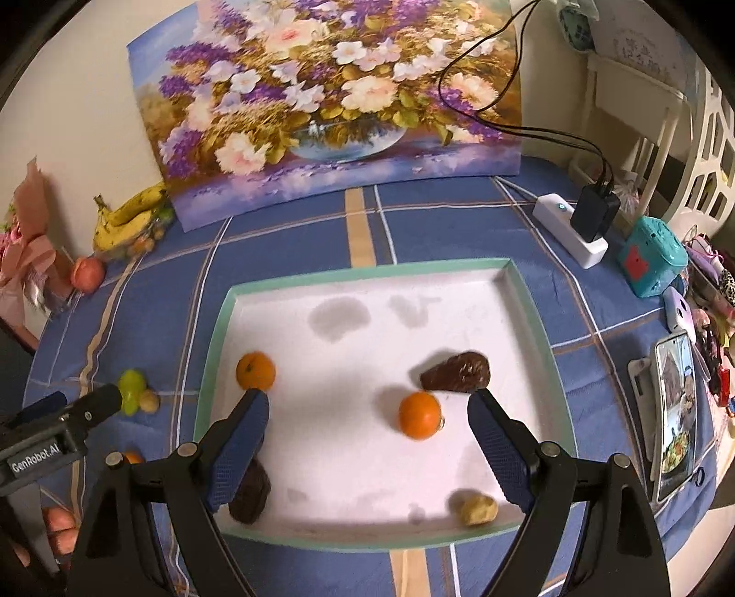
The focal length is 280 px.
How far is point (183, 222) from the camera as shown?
1.271ft

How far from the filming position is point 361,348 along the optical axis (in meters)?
0.242

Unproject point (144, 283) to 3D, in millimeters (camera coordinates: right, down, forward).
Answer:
(-349, -50, 340)

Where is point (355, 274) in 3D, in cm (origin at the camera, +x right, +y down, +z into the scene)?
(-1.0, -3.8, 26.1)

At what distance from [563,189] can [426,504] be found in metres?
0.500

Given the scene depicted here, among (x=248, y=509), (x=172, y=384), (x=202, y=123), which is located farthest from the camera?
(x=202, y=123)

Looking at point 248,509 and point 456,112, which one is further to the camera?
point 456,112

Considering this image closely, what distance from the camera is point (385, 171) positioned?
37.5cm

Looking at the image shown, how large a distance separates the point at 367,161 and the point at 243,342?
0.295 metres

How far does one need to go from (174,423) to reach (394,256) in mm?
288

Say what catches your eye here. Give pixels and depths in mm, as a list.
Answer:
- tray (215,349): 232 mm

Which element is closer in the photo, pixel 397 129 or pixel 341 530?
pixel 341 530

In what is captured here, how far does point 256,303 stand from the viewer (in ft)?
0.917

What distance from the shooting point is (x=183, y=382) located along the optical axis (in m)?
0.242

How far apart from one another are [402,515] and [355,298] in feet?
0.643

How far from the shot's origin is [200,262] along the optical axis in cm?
33.9

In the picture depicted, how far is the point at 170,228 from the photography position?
1.384ft

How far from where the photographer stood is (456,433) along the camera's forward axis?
0.192 meters
